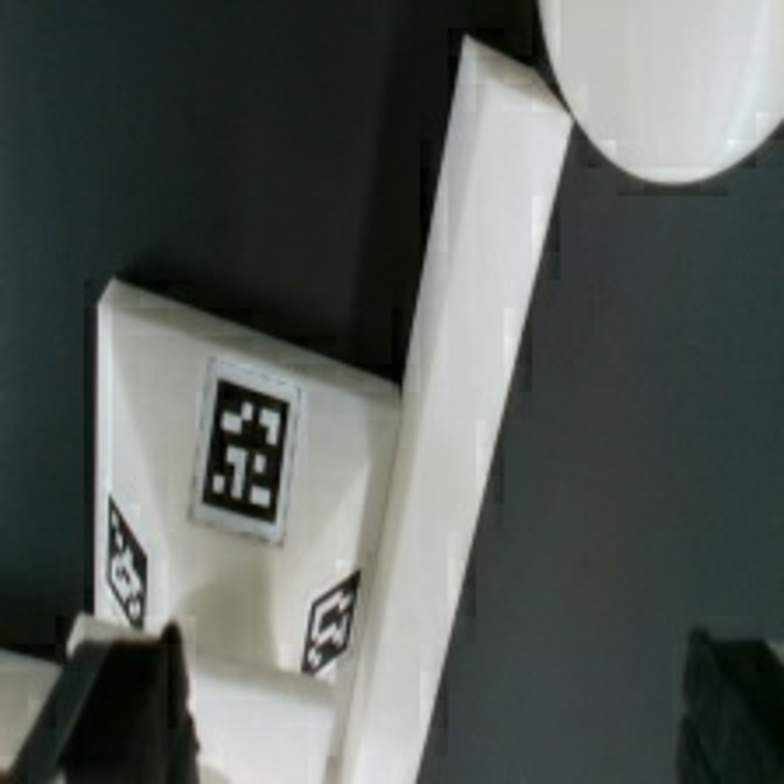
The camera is 153mm above the table.
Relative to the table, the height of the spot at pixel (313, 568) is 26mm.
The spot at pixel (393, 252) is 0mm above the table.
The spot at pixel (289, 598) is 30mm above the table.
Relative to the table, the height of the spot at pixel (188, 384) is 16mm.
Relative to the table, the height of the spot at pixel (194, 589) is 32mm.
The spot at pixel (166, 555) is 29mm above the table.
